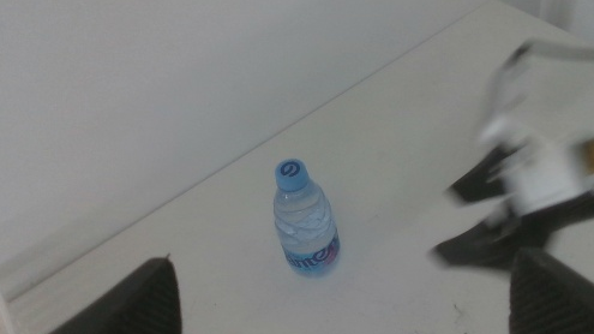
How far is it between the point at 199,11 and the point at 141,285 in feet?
1.824

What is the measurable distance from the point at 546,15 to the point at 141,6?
779 mm

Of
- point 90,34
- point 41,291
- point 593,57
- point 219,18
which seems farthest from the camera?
point 593,57

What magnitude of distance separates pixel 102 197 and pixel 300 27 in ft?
1.082

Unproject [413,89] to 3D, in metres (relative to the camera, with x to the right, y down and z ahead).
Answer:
(0.177, -0.118, 0.818)

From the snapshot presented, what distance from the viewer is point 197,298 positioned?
654 millimetres

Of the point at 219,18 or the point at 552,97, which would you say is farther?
the point at 552,97

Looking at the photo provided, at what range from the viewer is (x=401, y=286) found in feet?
1.996

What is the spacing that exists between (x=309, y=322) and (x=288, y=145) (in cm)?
27.8

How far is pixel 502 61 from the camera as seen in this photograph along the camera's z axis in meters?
0.814

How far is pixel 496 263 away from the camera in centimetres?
39.4

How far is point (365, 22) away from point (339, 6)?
2.44 inches

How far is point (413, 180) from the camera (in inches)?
27.65

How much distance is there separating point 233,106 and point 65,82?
0.706ft

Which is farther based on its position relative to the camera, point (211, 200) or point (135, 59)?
point (211, 200)

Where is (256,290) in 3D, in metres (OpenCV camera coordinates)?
(-0.047, 0.144, 0.645)

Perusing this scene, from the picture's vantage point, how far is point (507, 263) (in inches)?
15.33

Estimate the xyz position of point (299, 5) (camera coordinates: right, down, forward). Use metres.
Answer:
(0.003, -0.207, 0.694)

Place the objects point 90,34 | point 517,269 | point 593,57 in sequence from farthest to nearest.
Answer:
point 593,57, point 90,34, point 517,269

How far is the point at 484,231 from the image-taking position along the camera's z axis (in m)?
0.399

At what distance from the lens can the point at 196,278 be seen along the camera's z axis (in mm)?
673

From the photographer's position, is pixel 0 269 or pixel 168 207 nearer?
pixel 0 269

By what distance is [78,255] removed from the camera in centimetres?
71.5
